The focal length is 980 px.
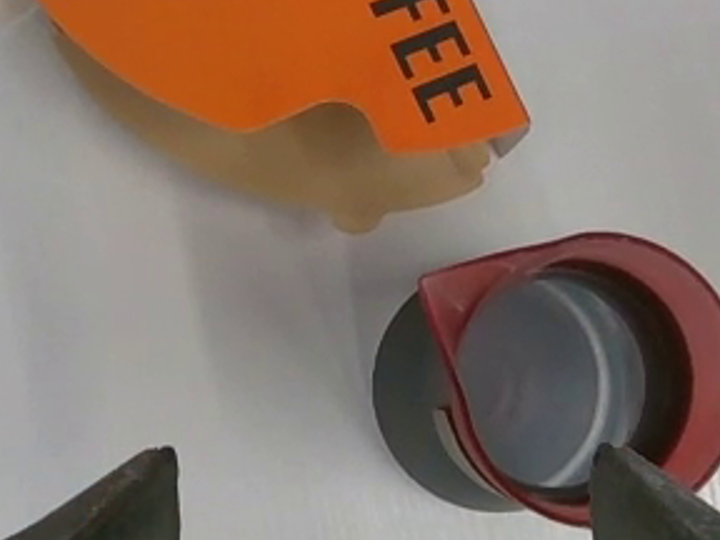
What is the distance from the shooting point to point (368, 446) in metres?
0.347

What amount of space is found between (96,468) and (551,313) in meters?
0.171

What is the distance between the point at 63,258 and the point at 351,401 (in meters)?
0.113

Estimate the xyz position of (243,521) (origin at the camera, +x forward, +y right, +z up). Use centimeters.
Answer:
(34.0, -4.1, -8.9)

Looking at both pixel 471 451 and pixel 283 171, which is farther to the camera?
pixel 283 171

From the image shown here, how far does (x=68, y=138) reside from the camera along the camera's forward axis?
1.159 ft

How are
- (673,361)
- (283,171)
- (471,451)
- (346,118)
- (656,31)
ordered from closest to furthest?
(471,451) < (673,361) < (346,118) < (283,171) < (656,31)

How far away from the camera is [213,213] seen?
354 millimetres

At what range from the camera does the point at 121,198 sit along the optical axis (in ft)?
1.154

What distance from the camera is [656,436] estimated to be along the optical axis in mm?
259

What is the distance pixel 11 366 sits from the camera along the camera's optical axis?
341 mm

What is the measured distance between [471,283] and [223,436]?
0.460ft

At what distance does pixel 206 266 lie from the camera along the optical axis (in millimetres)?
351

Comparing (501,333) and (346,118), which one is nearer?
(346,118)

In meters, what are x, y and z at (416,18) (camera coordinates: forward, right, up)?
(0.311, 0.018, 0.078)

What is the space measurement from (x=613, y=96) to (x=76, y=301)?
21.2 cm

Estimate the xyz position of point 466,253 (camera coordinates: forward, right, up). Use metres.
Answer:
(0.359, 0.039, 0.006)

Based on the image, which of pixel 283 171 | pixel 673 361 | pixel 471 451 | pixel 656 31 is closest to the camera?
pixel 471 451

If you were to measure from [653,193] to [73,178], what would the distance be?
0.697 ft

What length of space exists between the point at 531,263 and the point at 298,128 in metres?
0.117

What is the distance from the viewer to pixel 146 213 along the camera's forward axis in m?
0.352

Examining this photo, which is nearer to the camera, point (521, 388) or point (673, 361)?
point (673, 361)

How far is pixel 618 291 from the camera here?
10.63 inches
